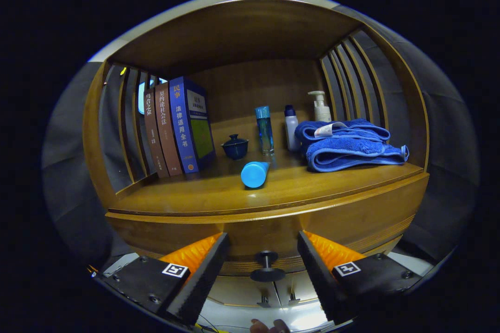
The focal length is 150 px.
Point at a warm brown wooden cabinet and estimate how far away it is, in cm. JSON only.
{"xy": [259, 226], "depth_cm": 12.9}
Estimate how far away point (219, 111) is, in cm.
43.4
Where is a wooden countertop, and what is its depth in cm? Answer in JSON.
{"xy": [204, 194], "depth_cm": 19.0}
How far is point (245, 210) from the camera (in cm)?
14.2
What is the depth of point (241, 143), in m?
0.35
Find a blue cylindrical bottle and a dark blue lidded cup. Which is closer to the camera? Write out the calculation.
Blue cylindrical bottle: at (255, 173), depth ~ 18.1 cm
Dark blue lidded cup: at (235, 146), depth ~ 35.2 cm
Comparison: 18.1 < 35.2
Closer: blue cylindrical bottle
